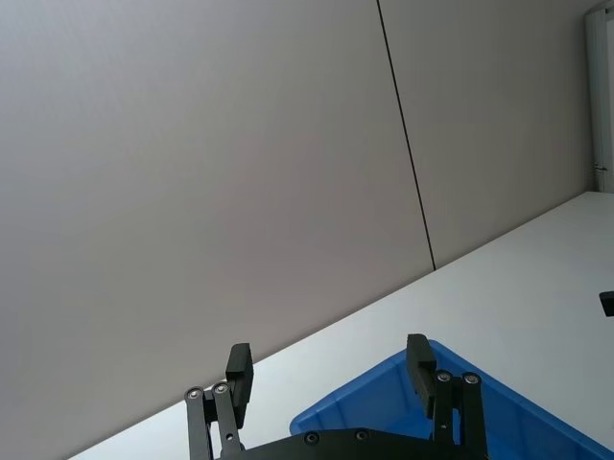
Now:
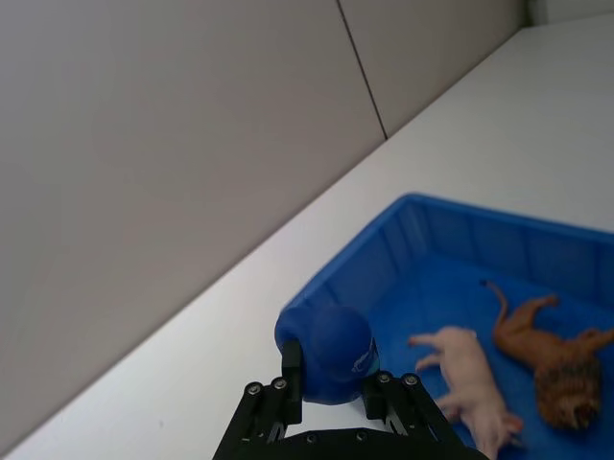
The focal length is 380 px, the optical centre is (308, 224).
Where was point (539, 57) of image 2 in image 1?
[596, 225]
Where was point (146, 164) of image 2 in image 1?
[221, 254]
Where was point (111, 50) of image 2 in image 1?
[220, 167]
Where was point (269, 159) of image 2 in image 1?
[322, 268]
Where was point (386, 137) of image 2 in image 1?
[434, 268]
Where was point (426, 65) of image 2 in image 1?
[483, 211]
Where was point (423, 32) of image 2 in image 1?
[485, 182]
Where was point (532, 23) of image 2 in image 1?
[598, 189]
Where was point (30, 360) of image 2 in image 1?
[85, 393]
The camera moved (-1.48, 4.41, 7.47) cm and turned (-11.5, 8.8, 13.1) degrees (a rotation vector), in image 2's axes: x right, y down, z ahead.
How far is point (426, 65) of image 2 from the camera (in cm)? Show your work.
Match in image 1: (483, 211)
Lens distortion: small
With the camera's turn undone = (483, 211) rotated by (11.5, -8.8, -13.1) degrees = (406, 104)
Disparity in y = 104 − 65 = 39 px
Pixels from centre = 104 − 224 = -120 px
Depth = (focal length × move down − pixels from centre × move ahead) ÷ disparity = (380 × 4.41 − (-120) × 7.47) ÷ 39 = (1675.8 − (-896.4)) ÷ 39 = 2572.2 ÷ 39 = 66.0 cm
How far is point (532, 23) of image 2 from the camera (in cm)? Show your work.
Match in image 1: (598, 189)
Lens distortion: small
With the camera's turn undone = (598, 189) rotated by (11.5, -8.8, -13.1) degrees = (505, 61)
Disparity in y = 61 − 23 = 38 px
Pixels from centre = 61 − 224 = -163 px
Depth = (focal length × move down − pixels from centre × move ahead) ÷ disparity = (380 × 4.41 − (-163) × 7.47) ÷ 38 = (1675.8 − (-1217.61)) ÷ 38 = 2893.41 ÷ 38 = 76.1 cm
